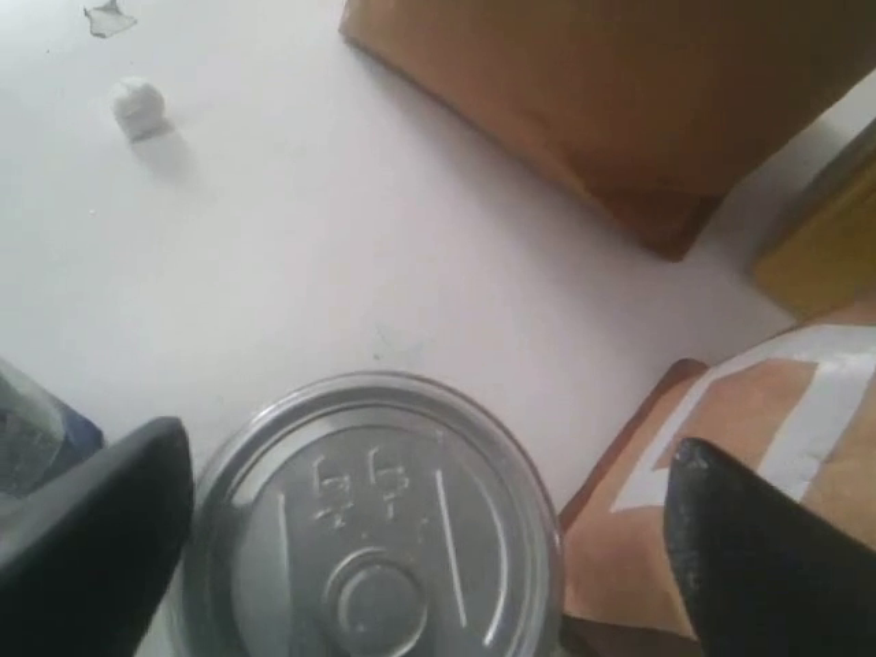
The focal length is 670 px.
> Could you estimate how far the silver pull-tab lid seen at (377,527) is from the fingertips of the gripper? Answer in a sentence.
Distance from the claw tips to the silver pull-tab lid seen at (377,527) is estimated at 0.7in.
